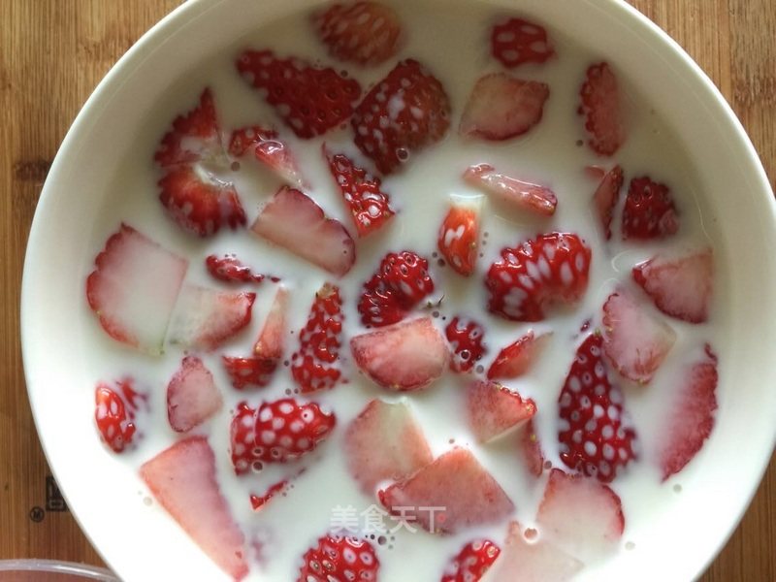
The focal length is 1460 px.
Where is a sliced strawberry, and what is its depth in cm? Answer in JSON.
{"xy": [593, 417], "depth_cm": 30.2}
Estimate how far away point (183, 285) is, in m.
0.305
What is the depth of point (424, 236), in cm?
30.4
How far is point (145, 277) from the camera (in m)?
0.304
